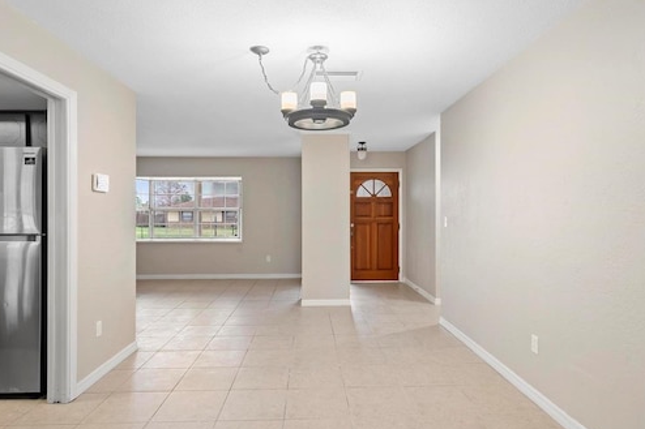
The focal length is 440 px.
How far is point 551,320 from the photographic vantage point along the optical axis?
2744 mm

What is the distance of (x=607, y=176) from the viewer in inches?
88.2

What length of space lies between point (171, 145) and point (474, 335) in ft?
18.0

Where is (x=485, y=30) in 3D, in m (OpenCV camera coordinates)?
(1.01, -1.14, 2.76)

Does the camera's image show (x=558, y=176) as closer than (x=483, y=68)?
Yes

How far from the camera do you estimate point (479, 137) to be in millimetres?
3939

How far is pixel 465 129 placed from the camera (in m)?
4.29

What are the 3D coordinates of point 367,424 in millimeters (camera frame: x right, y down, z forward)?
(269, 1258, 2608)

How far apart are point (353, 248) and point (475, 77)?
4845 mm

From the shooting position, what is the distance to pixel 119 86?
376cm

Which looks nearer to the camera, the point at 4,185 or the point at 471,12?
the point at 471,12

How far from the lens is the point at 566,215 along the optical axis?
8.55 ft

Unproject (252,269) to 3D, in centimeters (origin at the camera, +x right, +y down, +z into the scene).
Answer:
(-138, 109, 864)

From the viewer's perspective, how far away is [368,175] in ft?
26.5

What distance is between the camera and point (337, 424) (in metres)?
2.62

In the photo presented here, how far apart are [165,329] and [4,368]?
1.93 meters

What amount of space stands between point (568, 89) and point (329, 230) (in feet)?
12.7

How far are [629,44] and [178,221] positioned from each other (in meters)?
7.91

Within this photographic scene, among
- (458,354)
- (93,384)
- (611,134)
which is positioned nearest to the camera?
(611,134)

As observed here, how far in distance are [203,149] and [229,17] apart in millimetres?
5304

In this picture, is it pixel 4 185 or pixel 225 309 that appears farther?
pixel 225 309

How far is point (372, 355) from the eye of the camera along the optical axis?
12.9 feet

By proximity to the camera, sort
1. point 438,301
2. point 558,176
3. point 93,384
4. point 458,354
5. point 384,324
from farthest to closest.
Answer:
point 438,301
point 384,324
point 458,354
point 93,384
point 558,176
